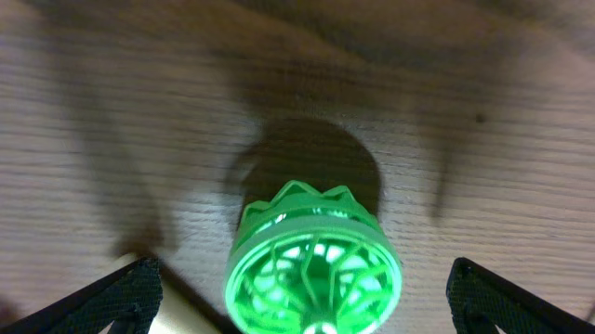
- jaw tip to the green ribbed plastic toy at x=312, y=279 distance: 17 millimetres
